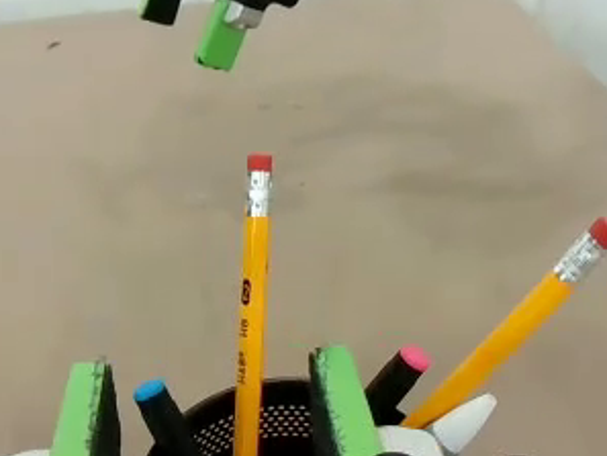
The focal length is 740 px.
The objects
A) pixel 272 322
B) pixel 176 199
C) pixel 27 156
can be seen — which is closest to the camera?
pixel 272 322

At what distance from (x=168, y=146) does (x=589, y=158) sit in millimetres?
286

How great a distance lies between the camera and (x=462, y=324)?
363 mm

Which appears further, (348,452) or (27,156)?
(27,156)

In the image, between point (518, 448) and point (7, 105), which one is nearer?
point (518, 448)

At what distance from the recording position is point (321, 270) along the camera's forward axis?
1.278 feet

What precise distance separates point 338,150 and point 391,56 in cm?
15.3

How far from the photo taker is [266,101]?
1.733 ft

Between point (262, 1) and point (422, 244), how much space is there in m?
0.16

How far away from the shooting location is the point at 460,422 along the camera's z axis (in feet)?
0.60

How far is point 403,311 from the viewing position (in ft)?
1.21

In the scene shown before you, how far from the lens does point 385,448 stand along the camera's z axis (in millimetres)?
117

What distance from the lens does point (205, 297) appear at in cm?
37.0

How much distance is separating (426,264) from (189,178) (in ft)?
0.51

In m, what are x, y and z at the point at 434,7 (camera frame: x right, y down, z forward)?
(0.130, -0.209, 0.686)

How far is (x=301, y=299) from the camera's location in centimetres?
37.3

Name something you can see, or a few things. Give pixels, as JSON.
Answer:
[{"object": "pens", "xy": [248, 324]}]

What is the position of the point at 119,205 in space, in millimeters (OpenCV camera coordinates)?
(-107, -13, 425)
